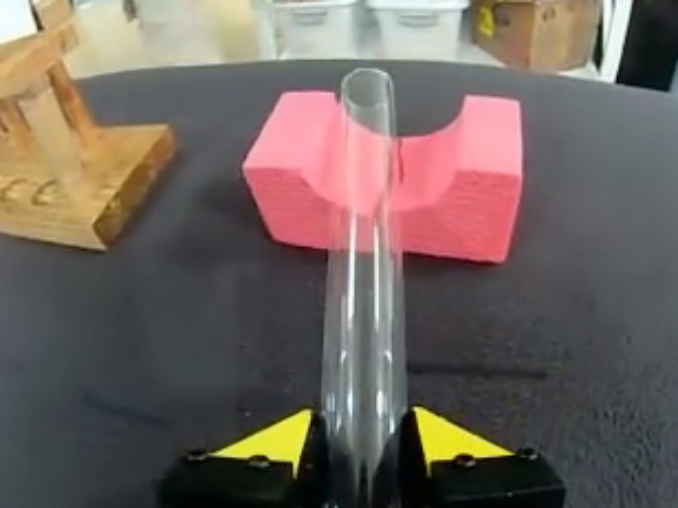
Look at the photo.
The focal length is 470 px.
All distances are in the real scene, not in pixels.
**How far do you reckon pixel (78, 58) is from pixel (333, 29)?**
200.6 centimetres

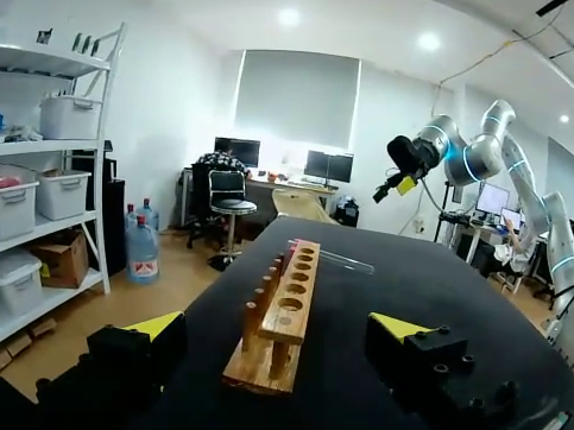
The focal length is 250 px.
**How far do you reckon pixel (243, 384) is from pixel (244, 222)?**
276.3 centimetres

